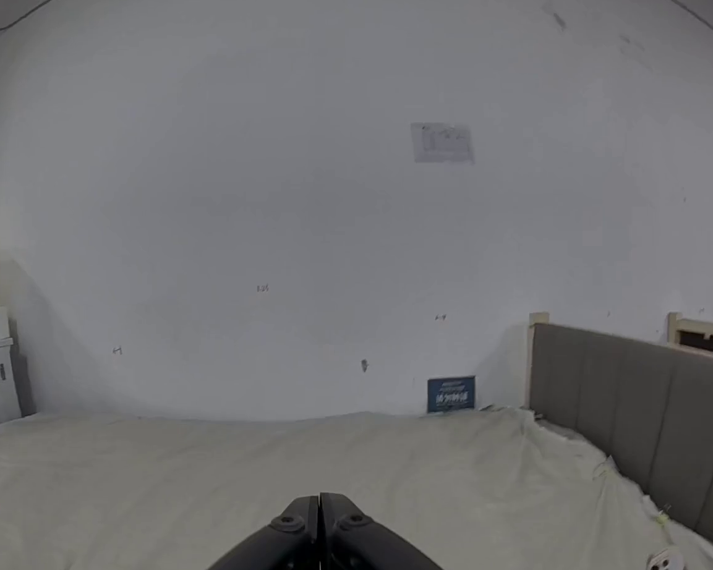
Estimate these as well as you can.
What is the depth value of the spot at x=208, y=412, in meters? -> It's 1.163 m away.
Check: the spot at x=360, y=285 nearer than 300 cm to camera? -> yes
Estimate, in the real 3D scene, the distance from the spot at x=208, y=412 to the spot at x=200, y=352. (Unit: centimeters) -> Roughly 23.0 cm in a straight line.
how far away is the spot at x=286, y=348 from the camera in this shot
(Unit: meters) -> 1.181 m from the camera.
